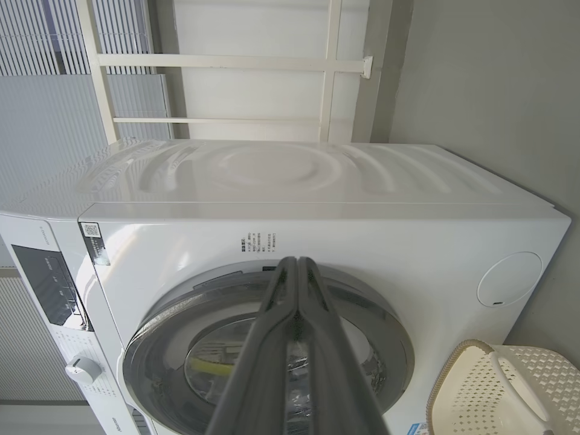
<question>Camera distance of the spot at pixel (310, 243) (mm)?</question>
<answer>377 millimeters</answer>
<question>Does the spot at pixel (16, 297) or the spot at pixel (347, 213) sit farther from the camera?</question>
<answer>The spot at pixel (16, 297)</answer>
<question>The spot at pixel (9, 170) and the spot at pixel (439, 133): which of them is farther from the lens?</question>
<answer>The spot at pixel (9, 170)</answer>
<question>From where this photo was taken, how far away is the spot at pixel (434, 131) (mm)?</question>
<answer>752 millimeters</answer>
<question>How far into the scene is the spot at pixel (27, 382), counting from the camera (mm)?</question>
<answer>1731 millimeters</answer>
